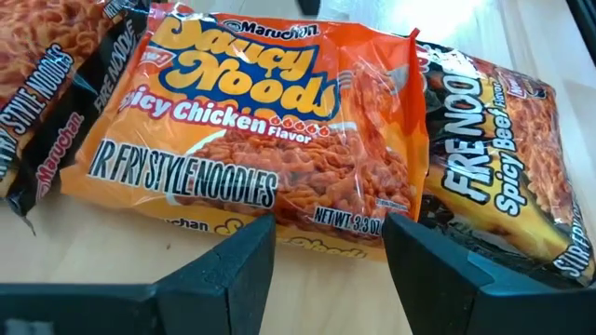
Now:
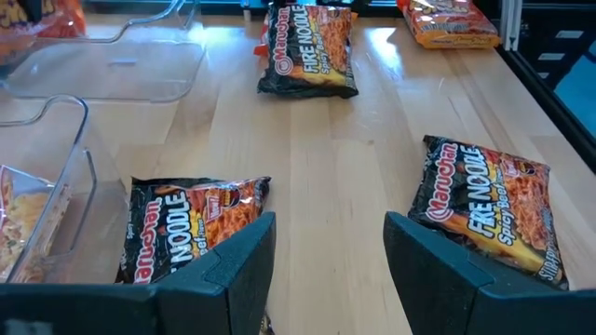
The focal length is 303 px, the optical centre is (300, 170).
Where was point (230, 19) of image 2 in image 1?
out of view
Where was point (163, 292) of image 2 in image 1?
on the gripper
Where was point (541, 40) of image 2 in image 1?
out of view
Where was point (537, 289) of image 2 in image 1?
on the gripper
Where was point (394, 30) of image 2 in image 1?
out of view
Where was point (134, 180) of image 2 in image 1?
out of view
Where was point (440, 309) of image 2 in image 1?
on the gripper
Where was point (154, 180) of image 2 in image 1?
out of view
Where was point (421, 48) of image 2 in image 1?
out of view
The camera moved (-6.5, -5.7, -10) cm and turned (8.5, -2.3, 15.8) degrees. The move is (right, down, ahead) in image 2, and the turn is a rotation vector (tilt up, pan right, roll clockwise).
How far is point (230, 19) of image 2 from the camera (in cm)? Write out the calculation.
Match in image 1: out of view, so can't triangulate
Depth by eye ≈ 52.2 cm
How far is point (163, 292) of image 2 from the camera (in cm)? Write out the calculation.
Match in image 1: it moves with the camera, so can't triangulate
Depth by eye ≈ 3.7 cm
